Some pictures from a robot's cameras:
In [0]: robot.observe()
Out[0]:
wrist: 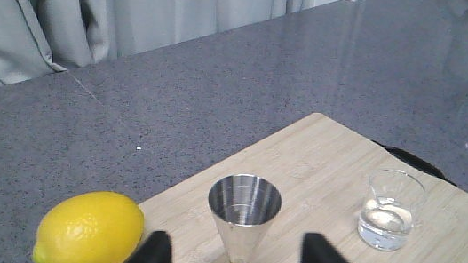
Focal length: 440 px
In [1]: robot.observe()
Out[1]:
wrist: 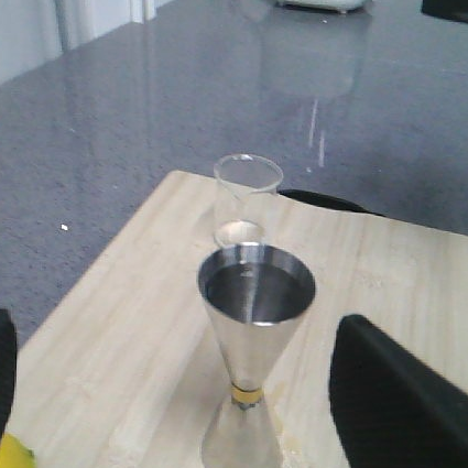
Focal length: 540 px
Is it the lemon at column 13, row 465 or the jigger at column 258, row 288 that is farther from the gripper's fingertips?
The lemon.

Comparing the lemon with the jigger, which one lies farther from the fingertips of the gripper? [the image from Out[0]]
The lemon.

